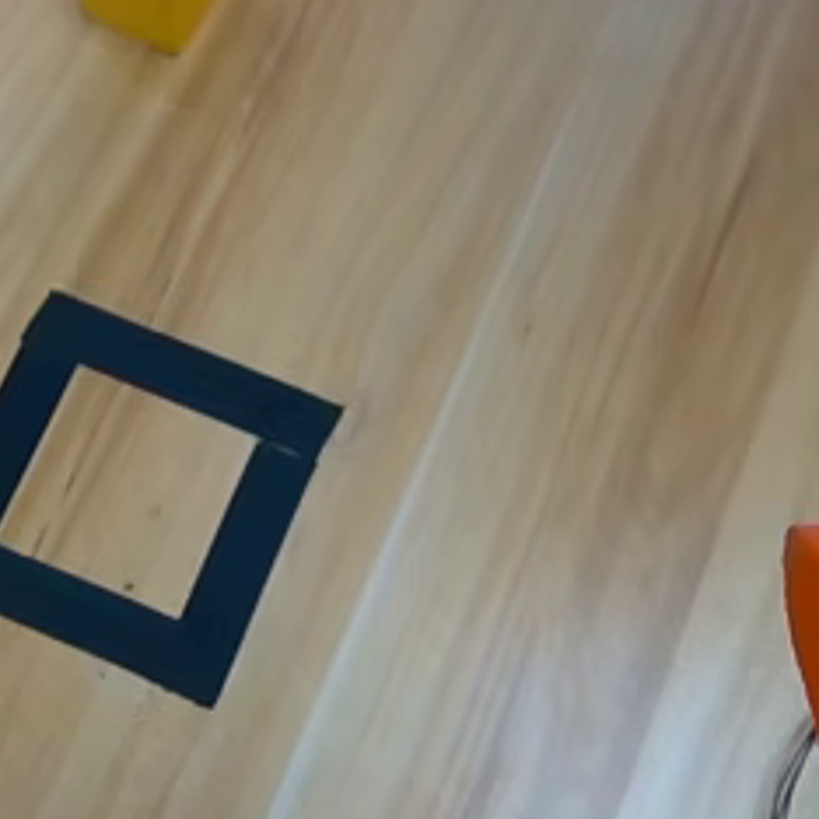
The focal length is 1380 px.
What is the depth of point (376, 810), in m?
0.39
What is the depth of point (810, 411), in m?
0.43
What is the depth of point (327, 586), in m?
0.41
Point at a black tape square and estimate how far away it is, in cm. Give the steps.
Position in the image: (187, 656)
Opposite edges: (59, 639), (187, 343)
Span in pixels = √((187 − 59)² + (639 − 343)²) = 322 px
Actual span ≈ 10.1 cm
Depth = focal length × actual span ÷ span in pixels = 1380 × 10.1 ÷ 322 = 43.3 cm
